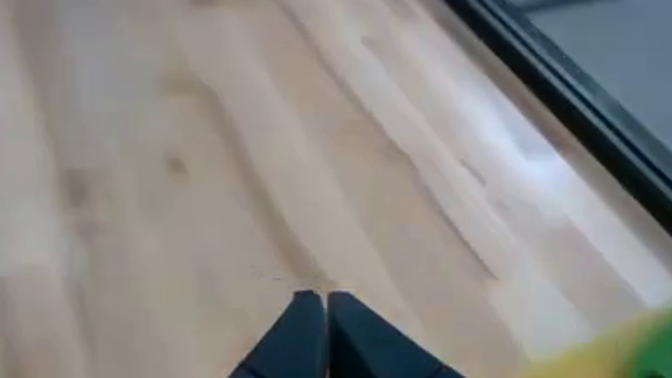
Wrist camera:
Operator: Say the depth of the spot at pixel column 550, row 16. Give it in centimetres.
Robot: 206.2
Operator: Is the spot at pixel column 632, row 359 nearer to the camera than the spot at pixel column 149, row 67, or the other way round?
Robot: spot at pixel column 632, row 359
Operator: the camera and the spot at pixel column 361, row 18 less than 70 cm apart? True or false?
Robot: true
Operator: what is distance of the spot at pixel column 135, row 286 to the camera
Give it in centimetres.
Robot: 31.3
Operator: So how far is the spot at pixel column 53, row 60 from the spot at pixel column 632, row 359 (centimetres)?
Robot: 42.7
Operator: At what distance from the camera does the spot at pixel column 53, row 60 appear (centimetres)?
Robot: 42.7
Operator: distance camera the spot at pixel column 471, row 49
Give it in centimetres.
Robot: 48.9
Operator: Report the point-to-point distance between the spot at pixel column 550, row 16 and the spot at pixel column 361, row 18. Give it in centimetres.
Robot: 176.8
